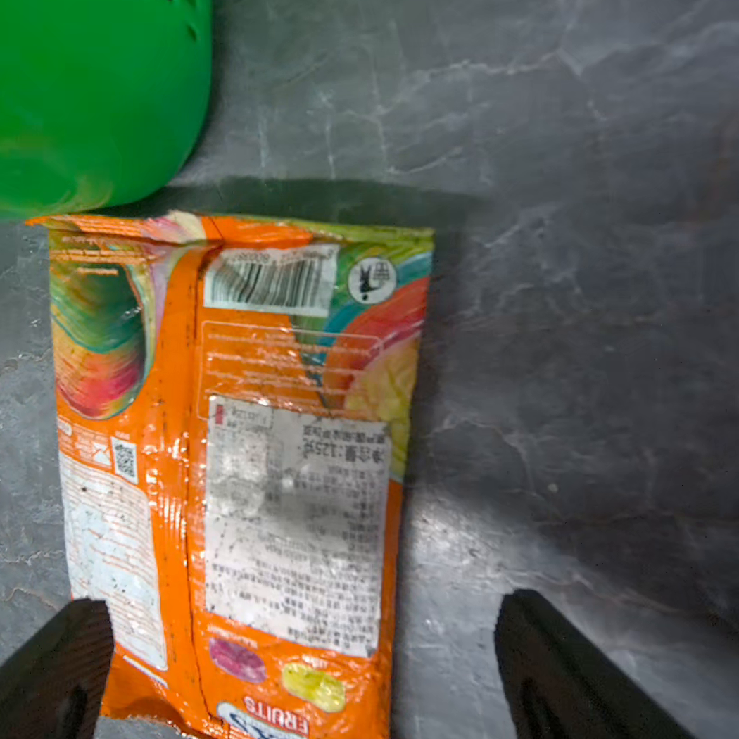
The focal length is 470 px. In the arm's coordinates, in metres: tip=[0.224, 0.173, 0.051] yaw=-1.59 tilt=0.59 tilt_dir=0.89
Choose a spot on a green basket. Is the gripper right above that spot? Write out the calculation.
Green basket: pixel (5, 86)
Where the gripper would land: (359, 567)
Error right in the picture ≈ -0.048 m
Error up in the picture ≈ 0.098 m
Picture right, in the arm's axes = (cos(yaw), sin(yaw)) = (cos(-1.59), sin(-1.59)) = (-0.019, -1.000)
Picture up, in the arm's axes = (-sin(yaw), cos(yaw)) = (1.000, -0.019)
Move = error right × picture right + error up × picture up = -0.048 × (-0.019, -1.000) + 0.098 × (1.000, -0.019) = (0.099, 0.046) m
New position = tip + move = (0.224, 0.173) + (0.099, 0.046) = (0.323, 0.219) m
Distance to move = √(0.099² + 0.046²) = 0.109 m
Lined up (within 0.02 m)? 0.109 ≥ 0.02, so no
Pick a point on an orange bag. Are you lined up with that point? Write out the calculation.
Orange bag: pixel (240, 332)
Where the gripper would land: (359, 567)
Error right in the picture ≈ -0.031 m
Error up in the picture ≈ 0.056 m
Picture right, in the arm's axes = (cos(yaw), sin(yaw)) = (cos(-1.59), sin(-1.59)) = (-0.019, -1.000)
Picture up, in the arm's axes = (-sin(yaw), cos(yaw)) = (1.000, -0.019)
Move = error right × picture right + error up × picture up = -0.031 × (-0.019, -1.000) + 0.056 × (1.000, -0.019) = (0.057, 0.030) m
New position = tip + move = (0.224, 0.173) + (0.057, 0.030) = (0.281, 0.203) m
Distance to move = √(0.057² + 0.030²) = 0.064 m
Lined up (within 0.02 m)? 0.064 ≥ 0.02, so no
